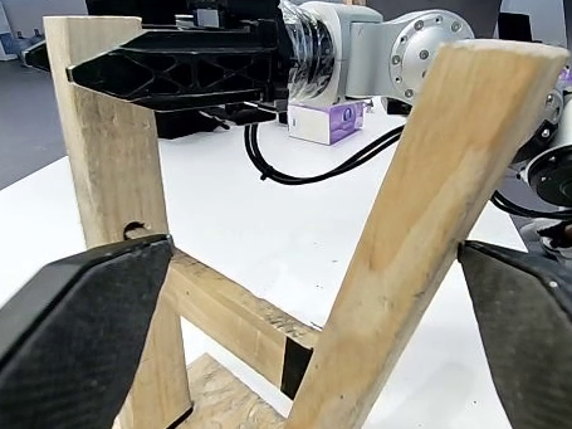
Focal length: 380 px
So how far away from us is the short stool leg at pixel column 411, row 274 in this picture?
Approximately 94 millimetres.
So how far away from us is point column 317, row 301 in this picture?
Approximately 351 millimetres.
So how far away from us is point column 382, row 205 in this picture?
Approximately 96 millimetres.
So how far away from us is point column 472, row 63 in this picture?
Approximately 78 millimetres.
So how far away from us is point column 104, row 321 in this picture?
Approximately 74 millimetres.
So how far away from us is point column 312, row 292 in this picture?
Approximately 363 millimetres.
